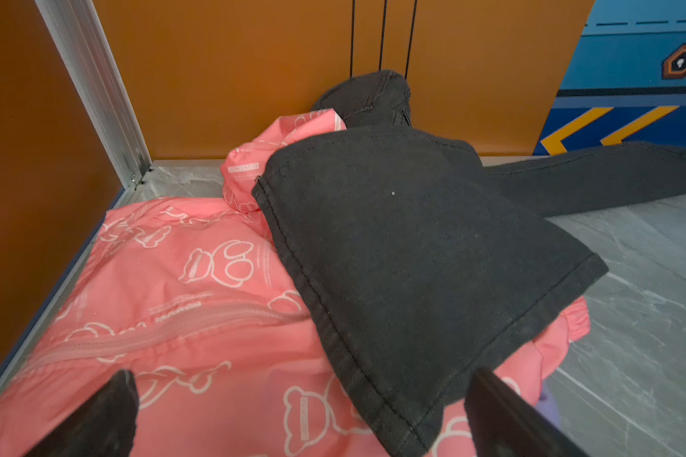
### left/right distance from the fingertips to the pink printed jacket
Tell me briefly.
Just about 9.6 centimeters left.

### Align with the dark grey garment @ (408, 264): left or right? Tell me briefly.
Confirmed: right.

### How far is the dark grey garment beyond where the jaws currently end, along the gripper axis? Tell me briefly.
The dark grey garment: 11.0 centimeters.

### gripper pushed 7 centimeters where it points... still short of the pink printed jacket?
yes

